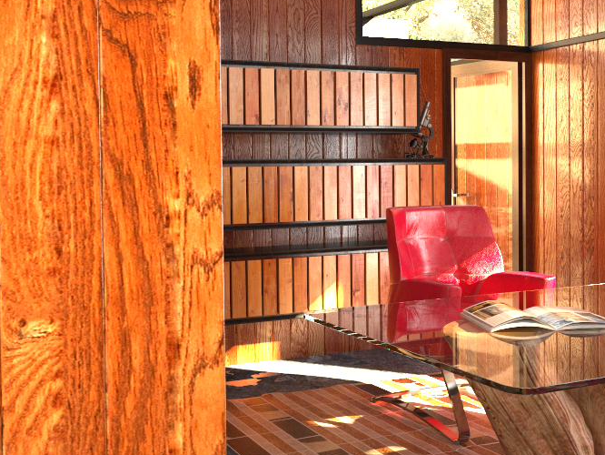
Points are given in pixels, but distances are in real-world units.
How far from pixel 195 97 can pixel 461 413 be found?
107 inches

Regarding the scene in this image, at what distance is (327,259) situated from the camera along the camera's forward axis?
4.65 meters

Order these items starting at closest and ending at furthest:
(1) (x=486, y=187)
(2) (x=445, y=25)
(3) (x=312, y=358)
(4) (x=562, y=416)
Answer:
(4) (x=562, y=416) → (3) (x=312, y=358) → (2) (x=445, y=25) → (1) (x=486, y=187)

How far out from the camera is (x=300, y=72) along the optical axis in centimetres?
450

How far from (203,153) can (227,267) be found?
341cm

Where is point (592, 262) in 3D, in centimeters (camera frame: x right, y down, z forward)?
(184, 22, 524)

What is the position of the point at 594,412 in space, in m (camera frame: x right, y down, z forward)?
(0.96, 0.60, 2.73)

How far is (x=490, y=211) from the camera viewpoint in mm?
5948

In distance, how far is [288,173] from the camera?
4.50 m

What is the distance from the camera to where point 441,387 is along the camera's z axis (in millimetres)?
4196

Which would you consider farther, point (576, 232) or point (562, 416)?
point (576, 232)

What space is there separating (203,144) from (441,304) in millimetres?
2207

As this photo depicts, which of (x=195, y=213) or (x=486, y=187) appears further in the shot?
(x=486, y=187)

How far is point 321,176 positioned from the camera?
181 inches

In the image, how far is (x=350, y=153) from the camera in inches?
198

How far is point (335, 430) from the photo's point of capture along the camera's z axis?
3.59 metres

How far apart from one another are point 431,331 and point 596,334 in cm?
49

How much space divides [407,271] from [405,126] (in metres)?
1.36

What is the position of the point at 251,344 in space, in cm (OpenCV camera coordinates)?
(-31, 69, 481)

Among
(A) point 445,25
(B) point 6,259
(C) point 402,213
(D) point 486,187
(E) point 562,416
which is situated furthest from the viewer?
(D) point 486,187

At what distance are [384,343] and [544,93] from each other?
3652 millimetres

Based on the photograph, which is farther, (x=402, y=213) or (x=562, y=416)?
(x=402, y=213)

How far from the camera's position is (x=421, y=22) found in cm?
524
